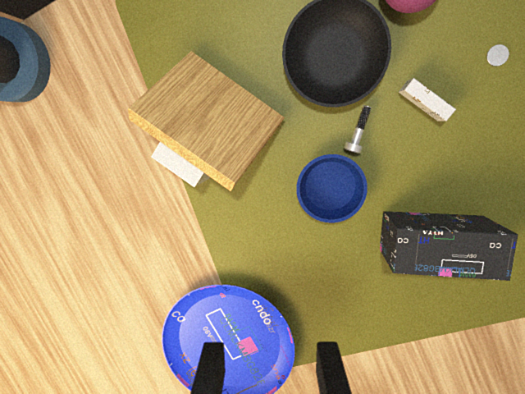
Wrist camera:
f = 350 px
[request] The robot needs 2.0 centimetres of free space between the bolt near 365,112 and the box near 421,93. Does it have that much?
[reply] Yes
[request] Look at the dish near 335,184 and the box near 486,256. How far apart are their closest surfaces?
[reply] 2.8 centimetres
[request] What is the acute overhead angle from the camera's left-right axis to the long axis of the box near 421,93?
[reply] 35 deg
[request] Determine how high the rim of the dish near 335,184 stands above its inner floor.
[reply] 1.8 centimetres
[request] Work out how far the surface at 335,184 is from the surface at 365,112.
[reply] 8.1 centimetres
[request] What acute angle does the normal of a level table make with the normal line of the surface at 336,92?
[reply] 36 deg
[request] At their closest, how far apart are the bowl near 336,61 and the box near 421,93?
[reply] 2.4 centimetres
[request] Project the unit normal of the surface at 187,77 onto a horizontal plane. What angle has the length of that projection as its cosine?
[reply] 49 deg
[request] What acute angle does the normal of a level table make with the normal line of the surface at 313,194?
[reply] 1 deg
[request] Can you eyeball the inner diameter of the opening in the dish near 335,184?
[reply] 6.7 centimetres
